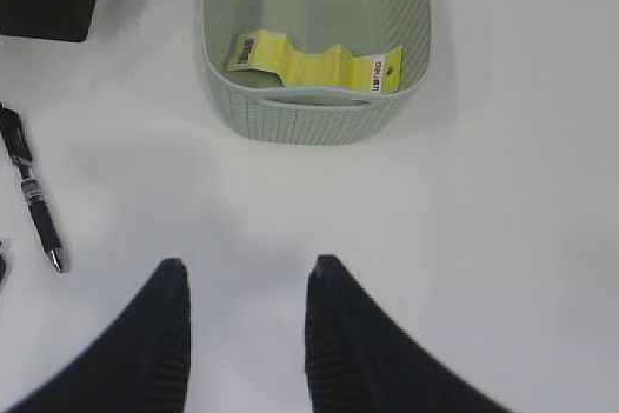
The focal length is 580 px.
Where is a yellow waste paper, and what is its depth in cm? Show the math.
Pixel: (263, 51)
Edge pixels: (235, 53), (399, 74)
Apparent size = √((399 − 235)² + (74 − 53)²) = 165 px
Physical size ≈ 13.0 cm
Distance from the camera = focal length × physical size / apparent size = 580 × 13.0 / 165 = 45.7 cm
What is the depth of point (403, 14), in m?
0.444
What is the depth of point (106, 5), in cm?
50.2
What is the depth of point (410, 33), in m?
0.427
